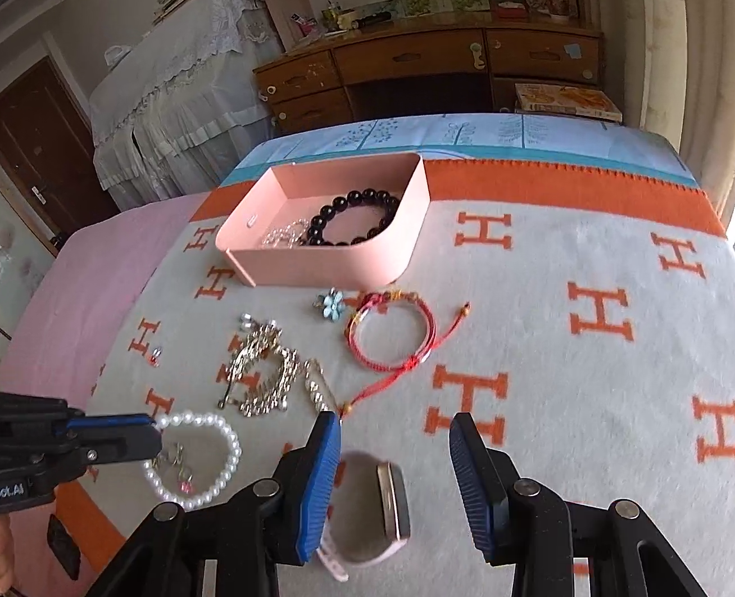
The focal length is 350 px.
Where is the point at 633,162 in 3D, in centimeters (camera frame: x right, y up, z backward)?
(29.6, 16.9, -28.5)

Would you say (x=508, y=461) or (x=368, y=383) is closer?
(x=508, y=461)

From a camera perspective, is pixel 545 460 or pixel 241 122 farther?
pixel 241 122

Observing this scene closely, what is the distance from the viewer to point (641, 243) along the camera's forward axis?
0.217 metres

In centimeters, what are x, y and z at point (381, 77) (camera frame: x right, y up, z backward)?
(3.3, 74.8, -99.1)

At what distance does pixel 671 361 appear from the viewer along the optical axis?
15.6cm

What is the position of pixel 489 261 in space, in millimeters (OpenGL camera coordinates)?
(92, 29, -250)

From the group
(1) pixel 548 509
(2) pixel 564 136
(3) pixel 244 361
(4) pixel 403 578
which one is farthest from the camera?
(2) pixel 564 136

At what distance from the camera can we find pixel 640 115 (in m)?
0.525

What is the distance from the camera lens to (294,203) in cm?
38.4

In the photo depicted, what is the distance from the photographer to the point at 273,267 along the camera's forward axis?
283mm

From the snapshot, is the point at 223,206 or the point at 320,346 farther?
the point at 223,206

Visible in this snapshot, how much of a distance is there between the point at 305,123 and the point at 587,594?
4.850 feet

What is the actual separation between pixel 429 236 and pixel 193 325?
0.789 feet

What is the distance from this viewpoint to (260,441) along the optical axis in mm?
215

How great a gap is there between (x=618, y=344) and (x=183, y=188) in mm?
1843

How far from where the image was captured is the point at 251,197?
34.2 centimetres

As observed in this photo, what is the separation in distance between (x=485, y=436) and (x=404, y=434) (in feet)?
0.156

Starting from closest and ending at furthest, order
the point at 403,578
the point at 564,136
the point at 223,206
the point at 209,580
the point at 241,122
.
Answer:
1. the point at 403,578
2. the point at 209,580
3. the point at 564,136
4. the point at 223,206
5. the point at 241,122

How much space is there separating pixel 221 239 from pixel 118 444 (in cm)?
22.3

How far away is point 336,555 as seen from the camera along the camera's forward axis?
153mm

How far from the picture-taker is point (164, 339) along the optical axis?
12.53 inches

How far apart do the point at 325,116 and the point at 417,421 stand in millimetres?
1284
